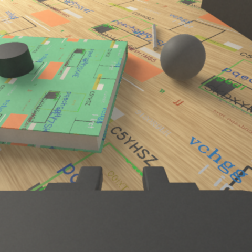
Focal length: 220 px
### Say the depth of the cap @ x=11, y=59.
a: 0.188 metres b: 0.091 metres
a: 0.188 metres

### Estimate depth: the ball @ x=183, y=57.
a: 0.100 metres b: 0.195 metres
b: 0.195 metres

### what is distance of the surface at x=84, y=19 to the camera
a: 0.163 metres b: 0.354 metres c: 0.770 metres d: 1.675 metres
b: 0.354 metres

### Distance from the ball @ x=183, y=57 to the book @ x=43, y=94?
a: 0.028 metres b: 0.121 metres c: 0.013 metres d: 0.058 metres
b: 0.121 metres

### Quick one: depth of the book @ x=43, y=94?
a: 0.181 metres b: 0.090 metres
a: 0.181 metres

